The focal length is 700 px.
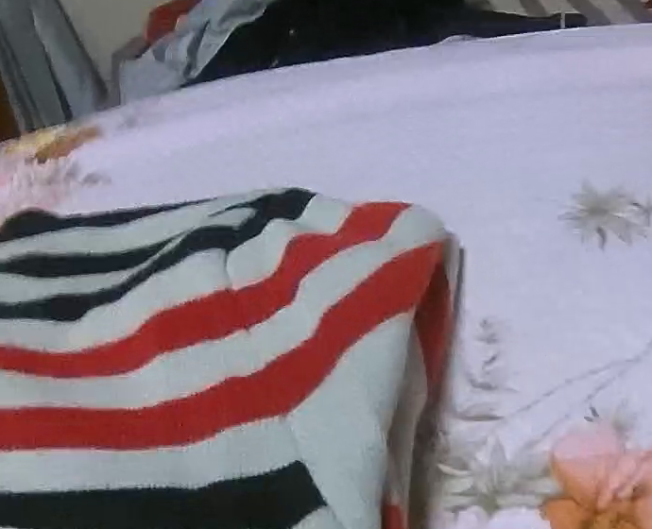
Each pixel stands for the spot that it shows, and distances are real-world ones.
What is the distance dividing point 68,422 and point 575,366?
17.3 centimetres

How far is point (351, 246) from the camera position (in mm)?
246

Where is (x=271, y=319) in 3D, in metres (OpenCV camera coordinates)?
(-0.017, 0.017, 0.224)

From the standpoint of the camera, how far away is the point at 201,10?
1256 millimetres

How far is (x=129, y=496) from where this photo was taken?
0.597ft

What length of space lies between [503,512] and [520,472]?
15 mm

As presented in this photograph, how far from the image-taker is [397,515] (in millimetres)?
164

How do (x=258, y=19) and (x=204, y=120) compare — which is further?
(x=258, y=19)

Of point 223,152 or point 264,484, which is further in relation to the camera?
point 223,152

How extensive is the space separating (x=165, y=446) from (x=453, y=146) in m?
0.230

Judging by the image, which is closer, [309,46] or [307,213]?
[307,213]

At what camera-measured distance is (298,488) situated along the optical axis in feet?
0.550

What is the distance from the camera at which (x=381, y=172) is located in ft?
1.177

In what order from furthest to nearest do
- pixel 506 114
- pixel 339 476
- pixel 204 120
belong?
pixel 204 120 > pixel 506 114 > pixel 339 476

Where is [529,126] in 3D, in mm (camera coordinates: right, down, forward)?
(106, -77, 364)

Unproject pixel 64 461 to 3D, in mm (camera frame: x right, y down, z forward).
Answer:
(-81, 57, 200)

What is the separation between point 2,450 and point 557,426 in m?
0.183

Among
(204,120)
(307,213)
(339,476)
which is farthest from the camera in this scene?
(204,120)

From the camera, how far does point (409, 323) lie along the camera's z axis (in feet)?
0.700

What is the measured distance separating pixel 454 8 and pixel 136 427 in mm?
1141

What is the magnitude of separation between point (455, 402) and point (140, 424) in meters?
0.106

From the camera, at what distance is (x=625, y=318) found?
245 millimetres

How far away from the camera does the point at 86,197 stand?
0.426m
